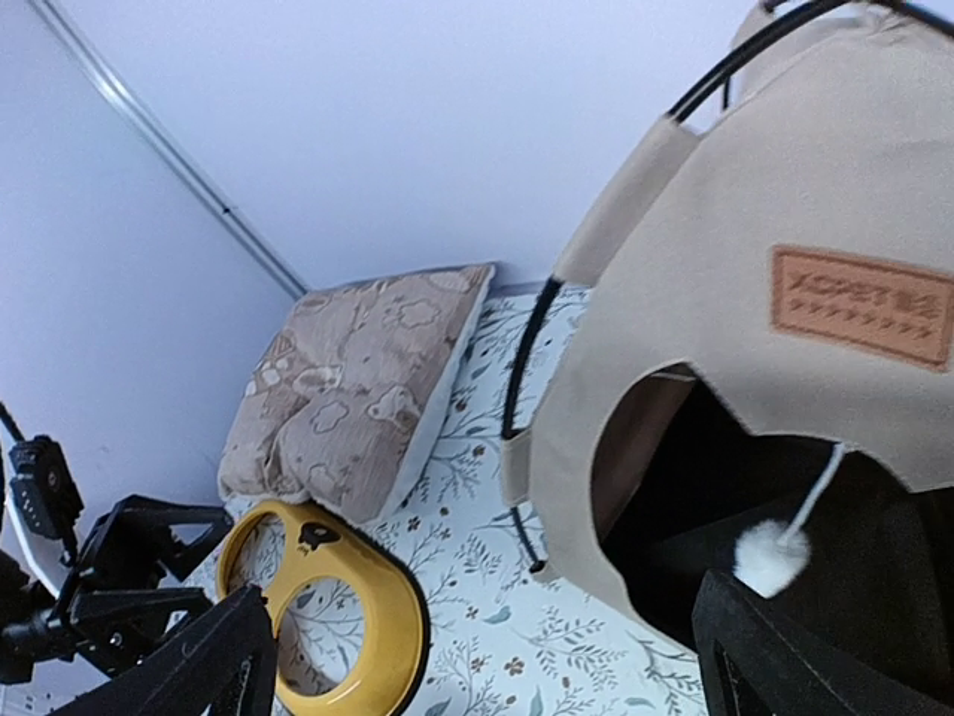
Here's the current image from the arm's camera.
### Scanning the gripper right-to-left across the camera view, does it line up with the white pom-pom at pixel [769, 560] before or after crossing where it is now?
before

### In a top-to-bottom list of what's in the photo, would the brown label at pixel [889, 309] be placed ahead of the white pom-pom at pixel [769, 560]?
yes

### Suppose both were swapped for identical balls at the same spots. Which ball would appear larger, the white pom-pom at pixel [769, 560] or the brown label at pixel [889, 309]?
the brown label

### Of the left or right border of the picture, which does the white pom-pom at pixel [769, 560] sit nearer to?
right

